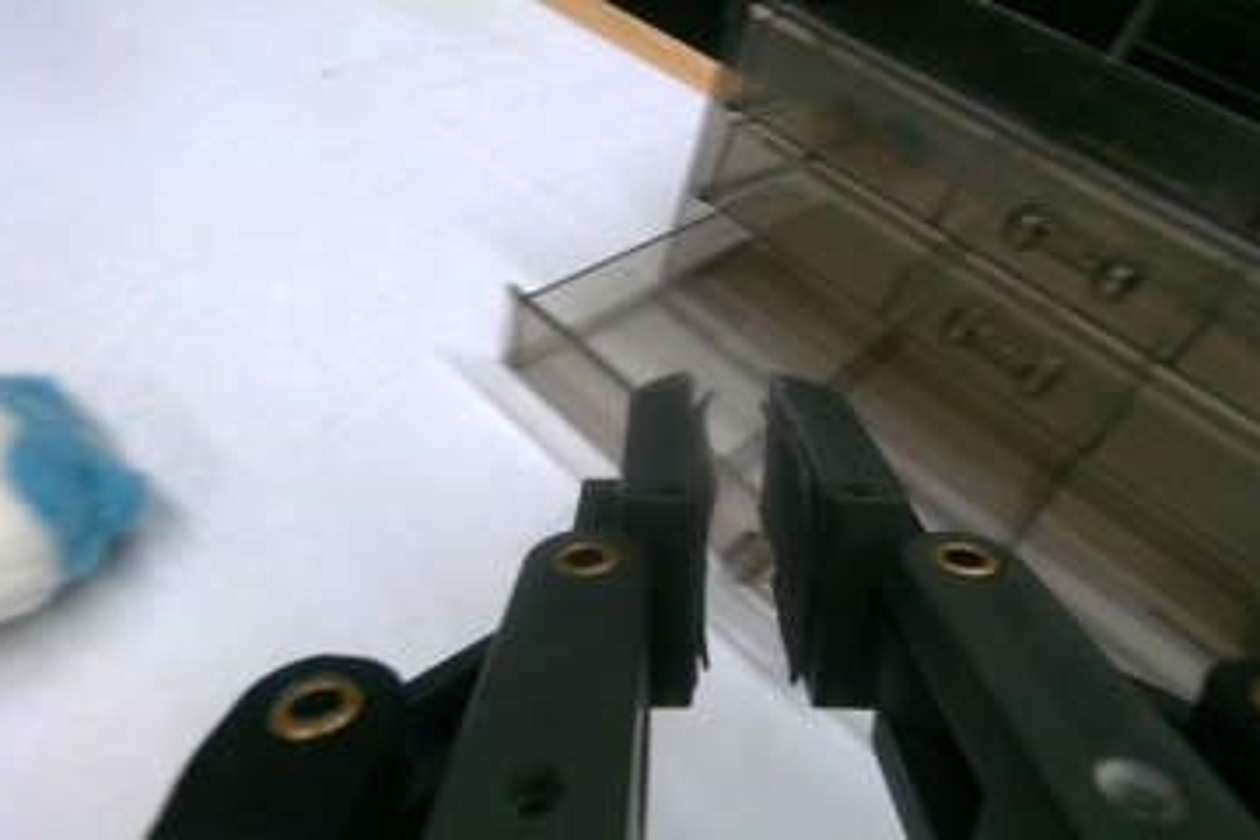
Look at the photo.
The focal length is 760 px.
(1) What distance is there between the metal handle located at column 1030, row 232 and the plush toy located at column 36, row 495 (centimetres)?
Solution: 23.2 cm
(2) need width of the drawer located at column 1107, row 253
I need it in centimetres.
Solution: 2.9 cm
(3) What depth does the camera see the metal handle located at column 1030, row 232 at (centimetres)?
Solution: 19.9 cm
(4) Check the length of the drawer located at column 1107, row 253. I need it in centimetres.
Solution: 6.6 cm
